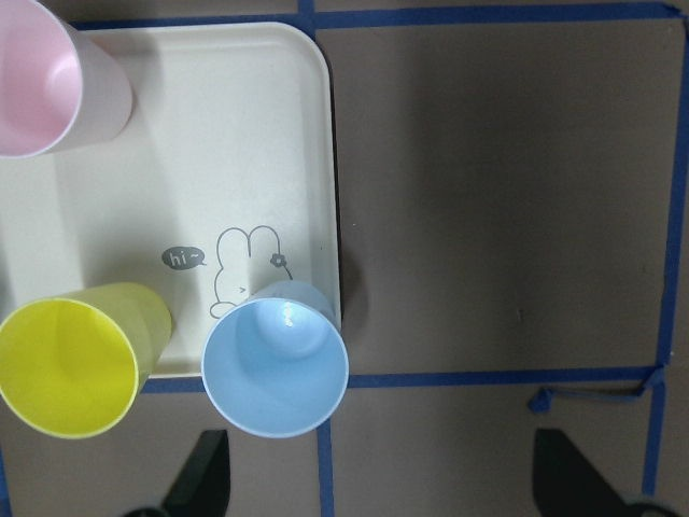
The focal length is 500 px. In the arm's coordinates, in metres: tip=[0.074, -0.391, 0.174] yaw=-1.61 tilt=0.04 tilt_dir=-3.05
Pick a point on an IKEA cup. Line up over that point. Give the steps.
IKEA cup: at (66, 92)
Where the gripper would land: (365, 303)
Offset right in the image ≈ -0.183 m
Offset up in the image ≈ 0.142 m
Image right, in the arm's axes = (cos(yaw), sin(yaw)) = (cos(-1.61), sin(-1.61)) = (-0.039, -0.999)
Image up, in the arm's axes = (-sin(yaw), cos(yaw)) = (0.999, -0.039)
Move = offset right · image right + offset up · image up = -0.183 · (-0.039, -0.999) + 0.142 · (0.999, -0.039) = (0.149, 0.177) m
New position = tip + move = (0.074, -0.391) + (0.149, 0.177) = (0.223, -0.214) m
Distance to move = √(0.149² + 0.177²) = 0.231 m
Lined up to begin with (within 0.02 m)? 0.231 ≥ 0.02, so no
